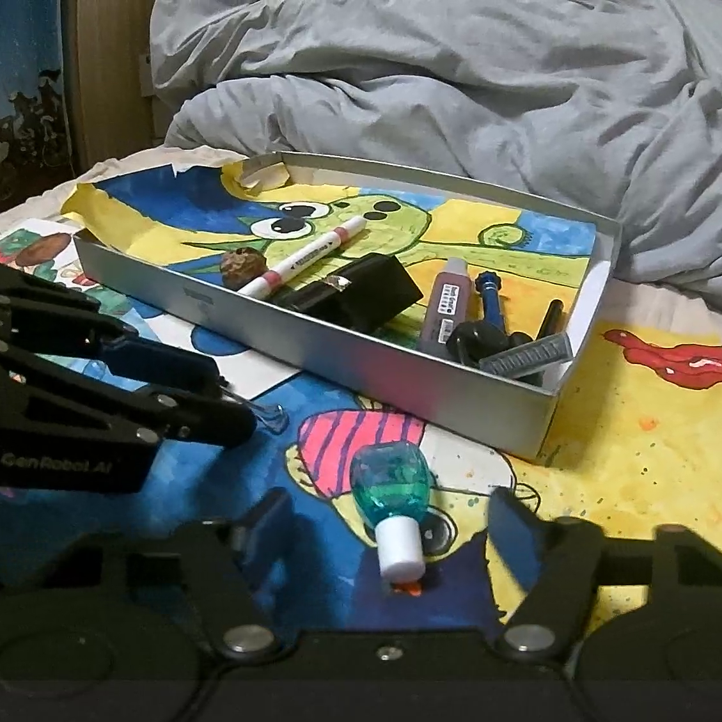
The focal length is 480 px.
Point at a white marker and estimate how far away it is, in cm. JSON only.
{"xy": [340, 235], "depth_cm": 32.6}
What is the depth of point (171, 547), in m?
0.082
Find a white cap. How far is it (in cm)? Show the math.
Location: (397, 535)
Edges: (378, 553), (422, 546)
Apparent span = √((422 - 378)² + (553 - 546)²) = 45 px
Actual span ≈ 1.4 cm
Distance from the camera = focal length × actual span / apparent span = 480 × 1.4 / 45 = 14.9 cm
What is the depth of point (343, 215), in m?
0.383
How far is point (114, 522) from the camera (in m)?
0.155
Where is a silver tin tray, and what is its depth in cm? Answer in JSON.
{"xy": [504, 414], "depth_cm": 17.8}
